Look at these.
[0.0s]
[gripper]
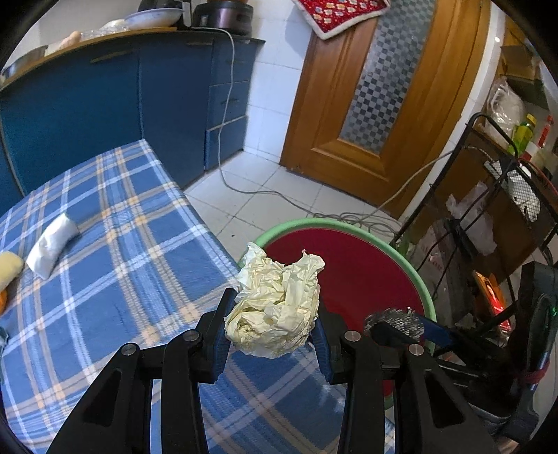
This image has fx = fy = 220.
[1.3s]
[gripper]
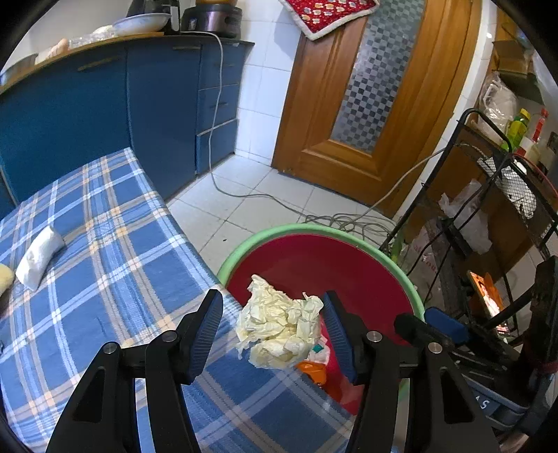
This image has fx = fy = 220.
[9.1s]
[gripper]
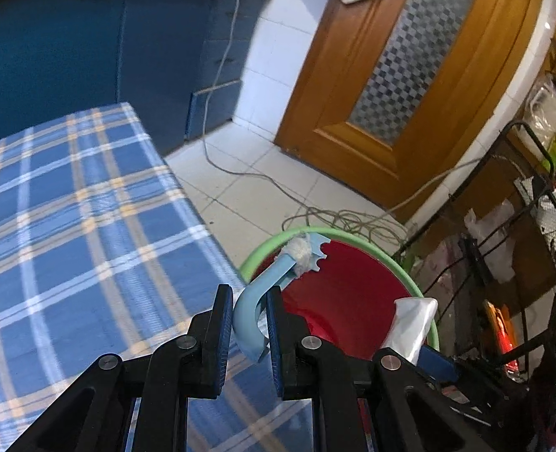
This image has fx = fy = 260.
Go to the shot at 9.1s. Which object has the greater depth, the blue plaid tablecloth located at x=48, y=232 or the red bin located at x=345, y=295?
the red bin
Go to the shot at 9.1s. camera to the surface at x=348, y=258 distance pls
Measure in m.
0.324 metres
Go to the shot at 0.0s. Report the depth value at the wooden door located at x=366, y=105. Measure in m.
0.876 metres
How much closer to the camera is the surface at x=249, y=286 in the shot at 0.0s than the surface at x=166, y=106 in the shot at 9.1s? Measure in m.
0.724 metres
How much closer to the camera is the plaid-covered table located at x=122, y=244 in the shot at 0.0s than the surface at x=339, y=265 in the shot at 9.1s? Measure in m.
0.162 metres
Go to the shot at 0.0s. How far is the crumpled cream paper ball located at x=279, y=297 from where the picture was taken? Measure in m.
0.102 metres
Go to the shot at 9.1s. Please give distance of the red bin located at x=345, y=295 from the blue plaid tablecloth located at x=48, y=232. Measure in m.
0.381 metres
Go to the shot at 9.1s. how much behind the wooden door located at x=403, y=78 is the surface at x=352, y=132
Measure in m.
0.245 metres
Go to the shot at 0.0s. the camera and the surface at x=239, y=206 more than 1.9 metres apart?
nope
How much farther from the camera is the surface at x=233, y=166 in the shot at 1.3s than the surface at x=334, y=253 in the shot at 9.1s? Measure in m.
0.977 metres
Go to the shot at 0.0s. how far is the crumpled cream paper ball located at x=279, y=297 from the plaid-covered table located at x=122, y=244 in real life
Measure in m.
0.168 metres
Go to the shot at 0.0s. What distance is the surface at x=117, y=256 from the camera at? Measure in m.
0.164 metres
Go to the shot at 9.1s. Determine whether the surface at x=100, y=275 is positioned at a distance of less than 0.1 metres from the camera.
nope
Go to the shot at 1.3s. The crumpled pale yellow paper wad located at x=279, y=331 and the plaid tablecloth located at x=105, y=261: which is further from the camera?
the plaid tablecloth
